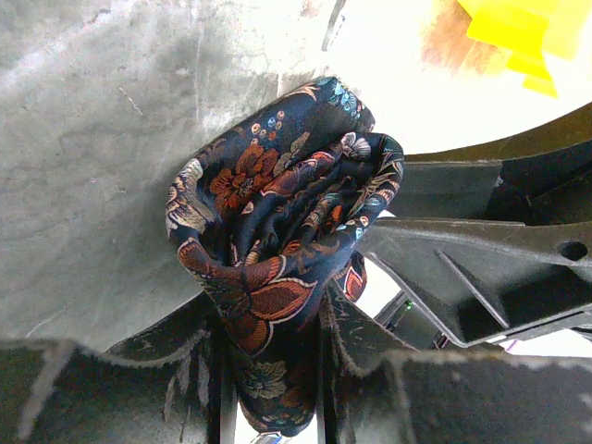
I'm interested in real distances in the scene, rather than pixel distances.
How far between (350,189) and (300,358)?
5.5cm

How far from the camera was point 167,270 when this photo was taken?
124 millimetres

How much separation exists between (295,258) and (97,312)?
0.200ft

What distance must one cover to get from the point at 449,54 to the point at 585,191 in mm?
101

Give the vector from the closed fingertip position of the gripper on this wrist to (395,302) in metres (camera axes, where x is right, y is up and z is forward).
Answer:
(0.140, -0.089, 0.388)

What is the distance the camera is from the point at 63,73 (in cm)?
7.1

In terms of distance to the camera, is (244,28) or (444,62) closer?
(244,28)

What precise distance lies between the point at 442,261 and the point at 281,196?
8.1cm

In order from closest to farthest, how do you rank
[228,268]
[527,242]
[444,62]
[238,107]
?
[228,268]
[238,107]
[527,242]
[444,62]

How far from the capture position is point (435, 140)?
0.944 ft

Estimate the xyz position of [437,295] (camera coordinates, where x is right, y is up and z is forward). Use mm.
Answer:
(64, -33, 180)

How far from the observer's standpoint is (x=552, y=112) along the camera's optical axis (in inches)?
25.04

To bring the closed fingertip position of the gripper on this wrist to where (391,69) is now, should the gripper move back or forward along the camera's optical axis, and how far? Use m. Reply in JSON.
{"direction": "forward", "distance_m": 0.025}

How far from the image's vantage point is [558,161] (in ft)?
0.573

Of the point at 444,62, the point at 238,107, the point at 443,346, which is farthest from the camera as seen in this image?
the point at 443,346

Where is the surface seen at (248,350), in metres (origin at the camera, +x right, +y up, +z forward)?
(-0.011, -0.030, 0.093)

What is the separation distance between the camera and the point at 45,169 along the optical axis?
7.7 centimetres

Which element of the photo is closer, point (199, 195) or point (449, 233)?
point (199, 195)

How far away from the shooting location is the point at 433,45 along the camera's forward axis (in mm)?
196

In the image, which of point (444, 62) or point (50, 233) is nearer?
point (50, 233)

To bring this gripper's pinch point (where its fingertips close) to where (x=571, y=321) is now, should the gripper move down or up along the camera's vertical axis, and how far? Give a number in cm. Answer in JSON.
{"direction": "down", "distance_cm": 2.4}

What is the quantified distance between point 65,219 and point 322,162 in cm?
7.6

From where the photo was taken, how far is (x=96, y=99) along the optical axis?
0.256 feet

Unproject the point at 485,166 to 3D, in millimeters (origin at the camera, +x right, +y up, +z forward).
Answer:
(84, 24, 177)

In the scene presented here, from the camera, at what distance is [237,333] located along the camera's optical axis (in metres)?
0.091

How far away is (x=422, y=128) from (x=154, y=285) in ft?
0.632

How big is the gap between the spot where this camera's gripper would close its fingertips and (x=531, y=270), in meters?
0.102
